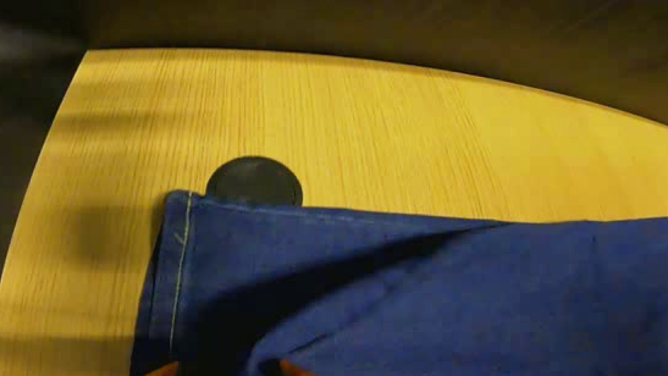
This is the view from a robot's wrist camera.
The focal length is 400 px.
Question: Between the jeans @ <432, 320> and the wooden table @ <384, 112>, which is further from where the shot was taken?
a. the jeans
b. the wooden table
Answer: b.

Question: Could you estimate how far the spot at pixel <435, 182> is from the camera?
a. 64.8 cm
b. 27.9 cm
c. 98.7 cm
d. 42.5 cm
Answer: b.

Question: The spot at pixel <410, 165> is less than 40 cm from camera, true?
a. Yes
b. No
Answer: a.

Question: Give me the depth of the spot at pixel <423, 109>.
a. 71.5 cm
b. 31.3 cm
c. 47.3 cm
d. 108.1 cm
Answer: b.

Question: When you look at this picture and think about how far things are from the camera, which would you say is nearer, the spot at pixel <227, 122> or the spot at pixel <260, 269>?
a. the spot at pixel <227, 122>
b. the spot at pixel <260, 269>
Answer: b.

